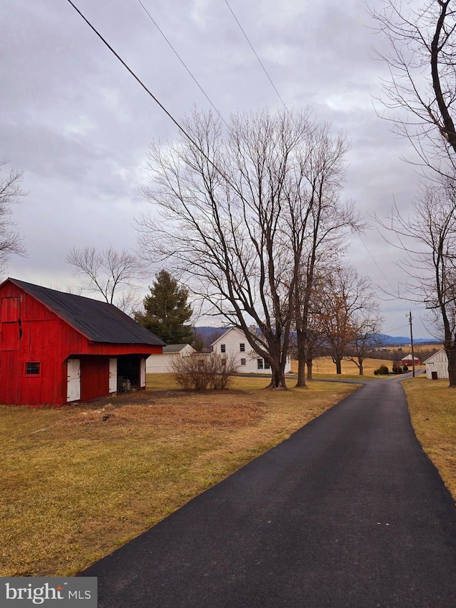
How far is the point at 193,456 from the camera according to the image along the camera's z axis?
870 cm

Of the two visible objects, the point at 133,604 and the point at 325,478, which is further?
the point at 325,478

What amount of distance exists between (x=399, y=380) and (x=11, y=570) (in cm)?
5457

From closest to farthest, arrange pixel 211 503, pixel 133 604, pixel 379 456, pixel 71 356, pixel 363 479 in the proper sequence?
1. pixel 133 604
2. pixel 211 503
3. pixel 363 479
4. pixel 379 456
5. pixel 71 356

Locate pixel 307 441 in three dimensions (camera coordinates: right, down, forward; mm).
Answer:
(1943, 3329, 10336)

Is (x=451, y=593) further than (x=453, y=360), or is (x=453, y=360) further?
(x=453, y=360)

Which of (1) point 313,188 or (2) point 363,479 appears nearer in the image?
(2) point 363,479

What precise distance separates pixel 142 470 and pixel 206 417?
6429mm

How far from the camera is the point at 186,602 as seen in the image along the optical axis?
3415 mm

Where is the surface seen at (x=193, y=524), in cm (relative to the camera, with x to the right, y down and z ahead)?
(-41, 264, 510)

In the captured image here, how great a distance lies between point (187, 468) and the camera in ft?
25.5

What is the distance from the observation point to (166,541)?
15.1 feet

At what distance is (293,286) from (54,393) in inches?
592

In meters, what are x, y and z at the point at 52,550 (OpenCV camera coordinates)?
(-1.83, 2.57, 4.43)

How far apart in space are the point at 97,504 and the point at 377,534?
11.9ft

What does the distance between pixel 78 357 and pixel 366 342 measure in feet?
159

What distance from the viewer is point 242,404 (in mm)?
17788

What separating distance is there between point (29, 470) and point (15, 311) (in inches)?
535

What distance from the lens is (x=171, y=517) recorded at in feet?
17.6

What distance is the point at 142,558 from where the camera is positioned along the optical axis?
13.8ft

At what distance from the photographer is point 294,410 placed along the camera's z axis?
54.4 ft

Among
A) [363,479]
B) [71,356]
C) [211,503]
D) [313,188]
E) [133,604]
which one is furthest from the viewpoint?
[313,188]

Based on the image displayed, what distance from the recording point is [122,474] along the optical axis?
7.32 meters
